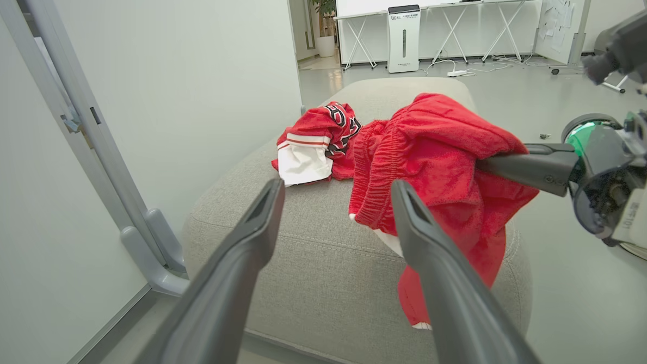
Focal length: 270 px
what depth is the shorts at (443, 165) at About 17.9 centimeters
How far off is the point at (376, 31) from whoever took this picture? About 357.7 centimeters
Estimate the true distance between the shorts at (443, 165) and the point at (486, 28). About 385.9 centimeters
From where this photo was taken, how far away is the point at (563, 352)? About 47.4 centimeters
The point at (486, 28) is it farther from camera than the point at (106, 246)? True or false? True
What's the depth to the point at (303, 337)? About 42.8 centimeters
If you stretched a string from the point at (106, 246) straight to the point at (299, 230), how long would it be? About 47.0 centimeters
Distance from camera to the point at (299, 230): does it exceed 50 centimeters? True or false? False
